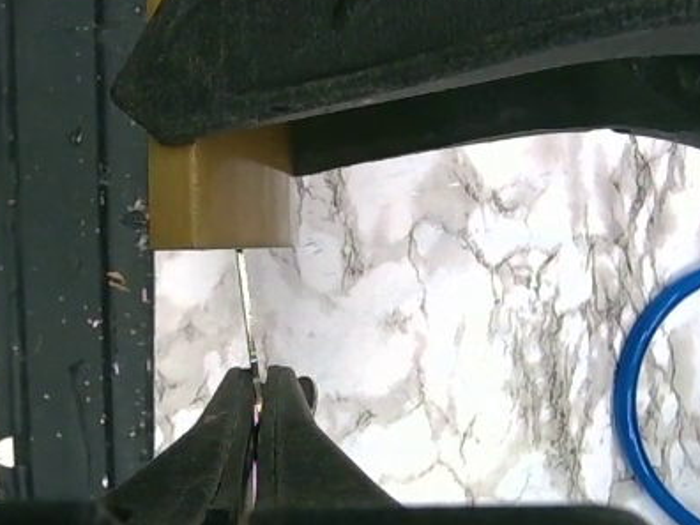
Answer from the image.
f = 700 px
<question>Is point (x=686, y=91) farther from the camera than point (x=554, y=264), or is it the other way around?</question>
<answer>point (x=554, y=264)</answer>
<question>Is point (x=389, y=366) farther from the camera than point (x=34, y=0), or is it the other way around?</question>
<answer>point (x=389, y=366)</answer>
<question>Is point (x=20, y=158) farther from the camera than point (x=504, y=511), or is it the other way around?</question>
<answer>point (x=20, y=158)</answer>
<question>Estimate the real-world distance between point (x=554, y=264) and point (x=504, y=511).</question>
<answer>about 429 millimetres</answer>
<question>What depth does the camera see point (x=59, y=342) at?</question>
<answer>about 353 millimetres</answer>
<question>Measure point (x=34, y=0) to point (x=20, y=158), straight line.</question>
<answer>about 78 millimetres</answer>
